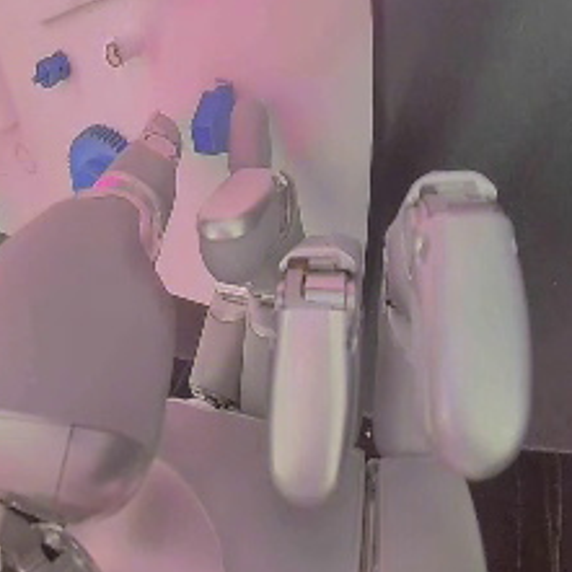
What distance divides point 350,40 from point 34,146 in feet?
0.692

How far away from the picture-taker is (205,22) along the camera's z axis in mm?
115

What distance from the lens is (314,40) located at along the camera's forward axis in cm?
11.1

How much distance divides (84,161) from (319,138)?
124 mm

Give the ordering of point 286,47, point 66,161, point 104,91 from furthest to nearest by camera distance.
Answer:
1. point 66,161
2. point 104,91
3. point 286,47

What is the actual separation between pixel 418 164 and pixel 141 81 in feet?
0.407

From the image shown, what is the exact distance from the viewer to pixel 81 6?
0.118 metres

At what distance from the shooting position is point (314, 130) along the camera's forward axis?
13.2 centimetres

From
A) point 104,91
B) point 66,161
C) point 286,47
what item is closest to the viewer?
point 286,47

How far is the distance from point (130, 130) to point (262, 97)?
0.244ft

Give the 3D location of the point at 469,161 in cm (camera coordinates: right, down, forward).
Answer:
(7.3, -3.4, 12.6)

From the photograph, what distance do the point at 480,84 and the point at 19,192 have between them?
315mm

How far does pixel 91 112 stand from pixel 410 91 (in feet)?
0.514

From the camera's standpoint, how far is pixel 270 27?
11.1cm

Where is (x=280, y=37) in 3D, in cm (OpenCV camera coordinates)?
(0.1, -7.1, 11.3)

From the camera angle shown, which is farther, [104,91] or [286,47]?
[104,91]

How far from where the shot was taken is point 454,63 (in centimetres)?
10.8

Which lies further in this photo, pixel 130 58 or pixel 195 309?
pixel 195 309

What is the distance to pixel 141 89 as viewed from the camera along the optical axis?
139mm

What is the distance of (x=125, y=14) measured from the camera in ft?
0.386

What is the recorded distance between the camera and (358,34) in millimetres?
107

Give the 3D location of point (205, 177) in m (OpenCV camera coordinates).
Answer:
(-0.038, -0.041, 0.159)
